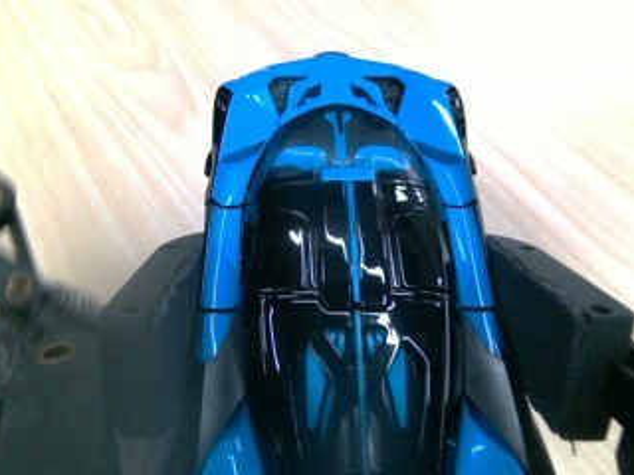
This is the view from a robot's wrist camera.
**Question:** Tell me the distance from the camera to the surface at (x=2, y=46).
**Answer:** 11.0 inches

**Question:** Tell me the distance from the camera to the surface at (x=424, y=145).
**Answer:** 3.6 inches

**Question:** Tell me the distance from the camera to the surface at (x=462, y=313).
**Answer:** 3.1 inches

